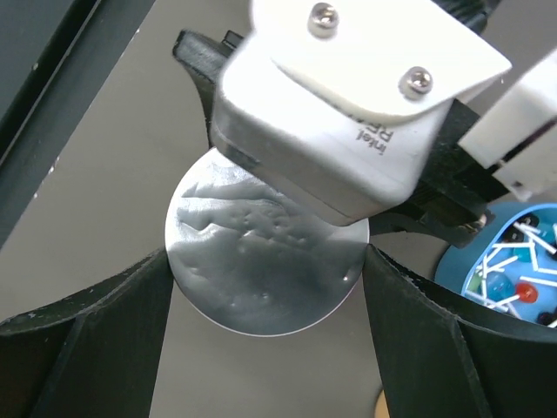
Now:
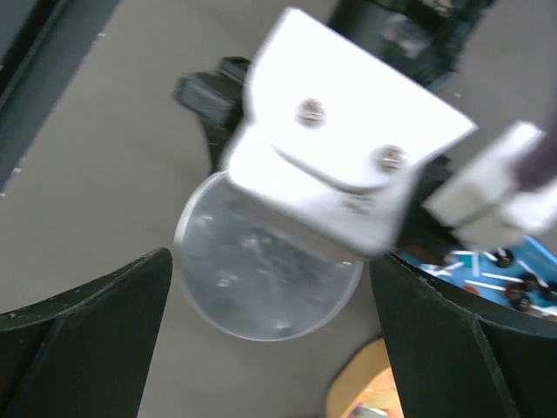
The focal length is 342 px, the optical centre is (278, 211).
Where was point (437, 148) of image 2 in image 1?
moved
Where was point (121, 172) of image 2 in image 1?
[155, 170]
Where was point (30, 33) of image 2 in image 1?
[66, 33]
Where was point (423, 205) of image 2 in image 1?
moved
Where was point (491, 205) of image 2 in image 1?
moved
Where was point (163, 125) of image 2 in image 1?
[198, 120]
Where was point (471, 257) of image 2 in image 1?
[527, 250]
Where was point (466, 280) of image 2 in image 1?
[521, 277]
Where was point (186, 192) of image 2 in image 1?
hidden
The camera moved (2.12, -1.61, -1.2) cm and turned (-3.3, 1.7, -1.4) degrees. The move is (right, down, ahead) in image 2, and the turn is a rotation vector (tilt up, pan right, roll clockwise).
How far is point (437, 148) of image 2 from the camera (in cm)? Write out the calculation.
Same point in image 1: it moved, so can't triangulate
Depth ≈ 7.7 cm
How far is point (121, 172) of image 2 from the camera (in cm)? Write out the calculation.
Same point in image 1: (155, 170)
Lens distortion: small
Corrected for the turn = (155, 170) rotated by (3.3, -1.7, 1.4) degrees = (144, 146)
Disparity in y = 146 - 172 = -26 px
Pixels from centre = 146 - 211 = -65 px
Depth = (focal length × move down - pixels from centre × move ahead) / disparity = (342 × (-1.61) - (-65) × (-1.2)) / (-26) = (-550.62 - 78) / (-26) = -628.62 / (-26) = 24.2 cm
